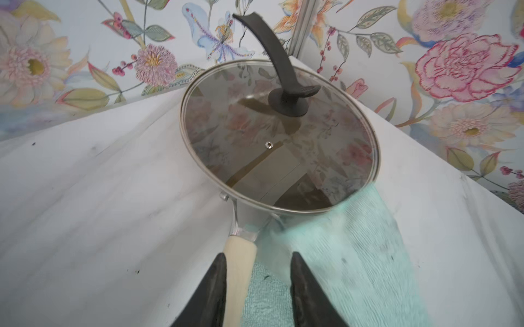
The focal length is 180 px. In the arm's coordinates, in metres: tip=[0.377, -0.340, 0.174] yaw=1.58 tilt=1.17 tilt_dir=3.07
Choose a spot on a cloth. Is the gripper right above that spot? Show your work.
Cloth: pixel (348, 243)
Where the gripper would land: (244, 283)
Offset right in the picture ≈ 0.086 m
Offset up in the picture ≈ 0.026 m
Picture right, in the arm's axes = (cos(yaw), sin(yaw)) = (cos(1.58), sin(1.58)) = (-0.009, 1.000)
Picture up, in the arm's axes = (-sin(yaw), cos(yaw)) = (-1.000, -0.009)
Move = offset right * picture right + offset up * picture up = 0.086 * (-0.009, 1.000) + 0.026 * (-1.000, -0.009) = (-0.027, 0.086) m
Goal = tip + move = (0.377, -0.340) + (-0.027, 0.086) = (0.350, -0.254) m
Distance to move = sqrt((-0.027)^2 + 0.086^2) = 0.090 m
Lined up (within 0.02 m)? 0.090 >= 0.02, so no
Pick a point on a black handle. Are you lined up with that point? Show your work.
Black handle: pixel (286, 100)
Where the gripper would land: (244, 283)
Offset right in the picture ≈ 0.045 m
Offset up in the picture ≈ 0.199 m
Picture right, in the arm's axes = (cos(yaw), sin(yaw)) = (cos(1.58), sin(1.58)) = (-0.009, 1.000)
Picture up, in the arm's axes = (-sin(yaw), cos(yaw)) = (-1.000, -0.009)
Move = offset right * picture right + offset up * picture up = 0.045 * (-0.009, 1.000) + 0.199 * (-1.000, -0.009) = (-0.199, 0.043) m
Goal = tip + move = (0.377, -0.340) + (-0.199, 0.043) = (0.178, -0.297) m
Distance to move = sqrt((-0.199)^2 + 0.043^2) = 0.204 m
Lined up (within 0.02 m)? 0.204 >= 0.02, so no
